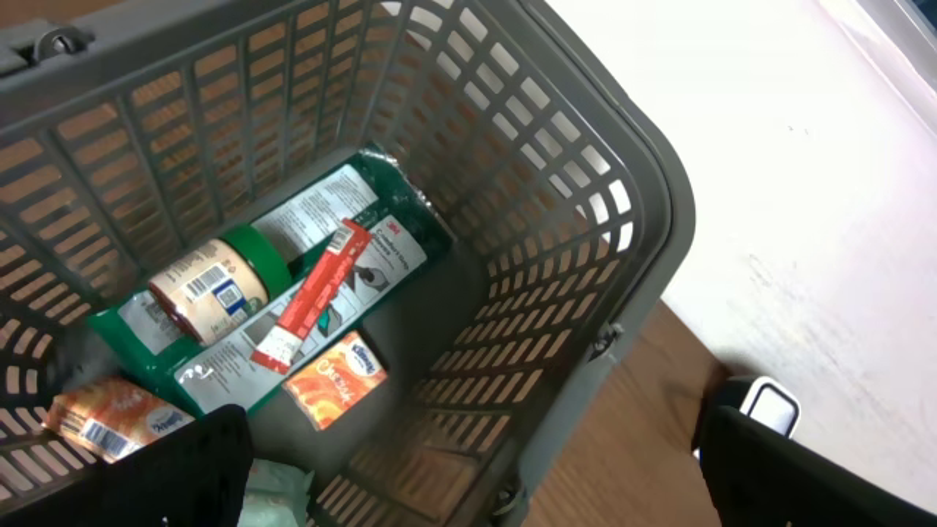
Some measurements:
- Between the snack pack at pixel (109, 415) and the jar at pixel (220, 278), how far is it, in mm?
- approx. 114 mm
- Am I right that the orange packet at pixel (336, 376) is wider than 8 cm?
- no
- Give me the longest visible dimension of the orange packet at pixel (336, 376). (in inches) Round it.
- approx. 3 in
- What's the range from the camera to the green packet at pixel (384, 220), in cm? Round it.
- approx. 49 cm
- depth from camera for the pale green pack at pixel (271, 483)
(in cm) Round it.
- approx. 36 cm
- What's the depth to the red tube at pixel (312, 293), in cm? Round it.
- approx. 43 cm
